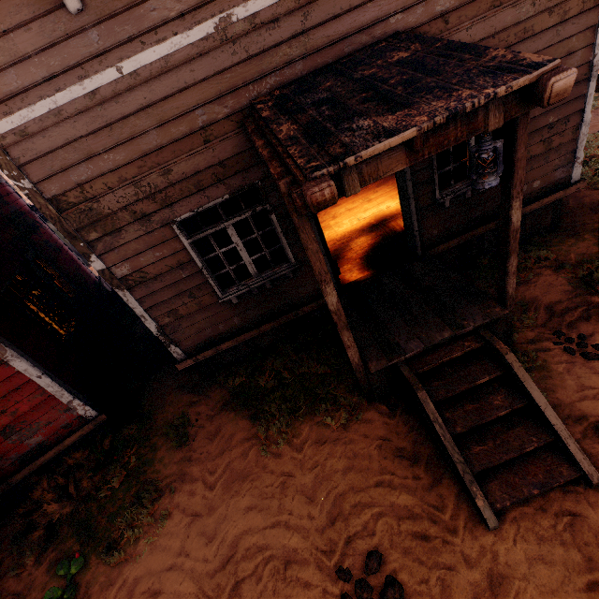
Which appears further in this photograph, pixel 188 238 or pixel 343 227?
pixel 343 227

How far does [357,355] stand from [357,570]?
2.35m

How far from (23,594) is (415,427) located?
593cm

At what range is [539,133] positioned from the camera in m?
4.85

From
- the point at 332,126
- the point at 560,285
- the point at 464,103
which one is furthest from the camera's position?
the point at 560,285

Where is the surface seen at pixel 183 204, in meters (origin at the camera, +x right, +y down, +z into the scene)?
(-1.63, -1.34, 4.23)

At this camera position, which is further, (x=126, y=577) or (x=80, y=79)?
(x=126, y=577)

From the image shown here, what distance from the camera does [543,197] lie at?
17.9 feet

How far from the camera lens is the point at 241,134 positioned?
12.9ft

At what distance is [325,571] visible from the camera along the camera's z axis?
3.35 metres

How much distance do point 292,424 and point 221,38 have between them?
5.12m

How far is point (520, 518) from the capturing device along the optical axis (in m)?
3.18

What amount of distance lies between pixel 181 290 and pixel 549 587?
5538mm

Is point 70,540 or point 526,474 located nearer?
point 526,474

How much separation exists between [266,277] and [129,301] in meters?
2.22

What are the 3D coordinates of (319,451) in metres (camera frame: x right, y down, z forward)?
(0.29, 2.16, 4.25)

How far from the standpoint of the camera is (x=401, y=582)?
313 cm

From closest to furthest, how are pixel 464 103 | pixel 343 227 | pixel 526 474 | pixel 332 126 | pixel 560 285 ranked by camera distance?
pixel 464 103 → pixel 332 126 → pixel 526 474 → pixel 560 285 → pixel 343 227

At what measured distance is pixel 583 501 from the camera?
3107 mm

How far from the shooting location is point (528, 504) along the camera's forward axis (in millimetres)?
3234

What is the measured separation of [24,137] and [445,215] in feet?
19.8

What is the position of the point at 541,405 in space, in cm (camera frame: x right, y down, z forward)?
(274, 120, 339)

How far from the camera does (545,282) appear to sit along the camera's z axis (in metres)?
5.30
